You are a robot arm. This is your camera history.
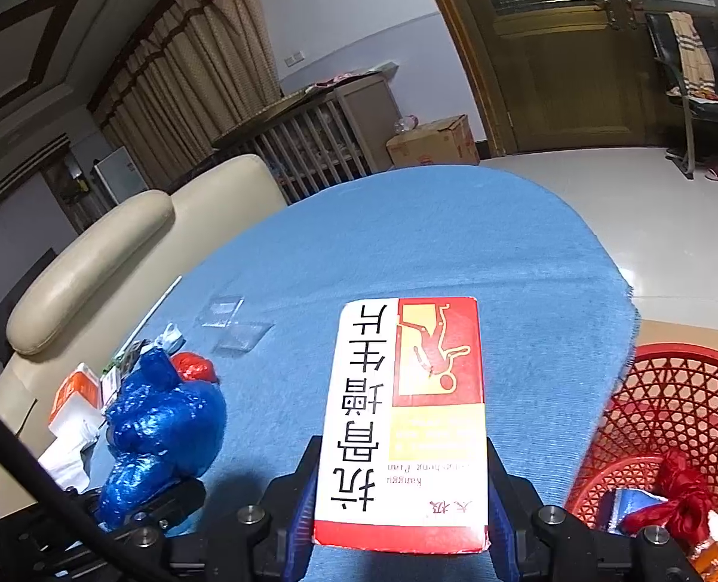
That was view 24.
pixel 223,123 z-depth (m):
3.0
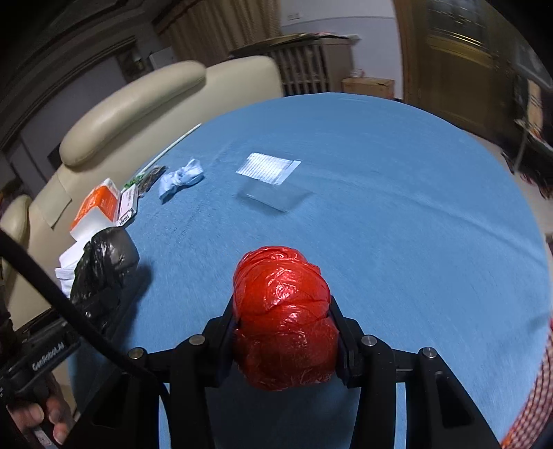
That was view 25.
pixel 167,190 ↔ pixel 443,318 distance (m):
0.4
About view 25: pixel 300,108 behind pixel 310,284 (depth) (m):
0.3
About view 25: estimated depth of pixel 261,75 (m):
0.6
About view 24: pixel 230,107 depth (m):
2.9
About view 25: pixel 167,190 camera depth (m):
0.3
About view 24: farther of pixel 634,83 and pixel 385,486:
pixel 634,83
